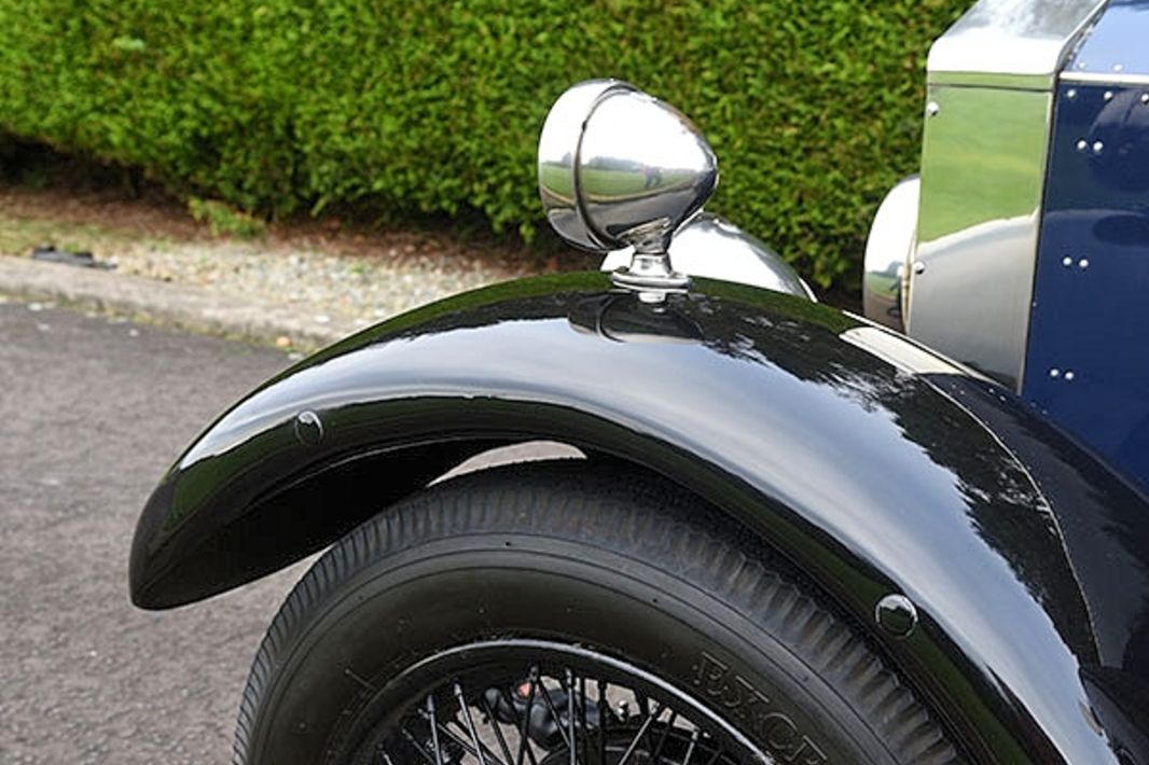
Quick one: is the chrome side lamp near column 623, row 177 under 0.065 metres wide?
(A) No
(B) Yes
(A)

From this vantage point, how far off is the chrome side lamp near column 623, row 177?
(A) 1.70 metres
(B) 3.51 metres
(A)

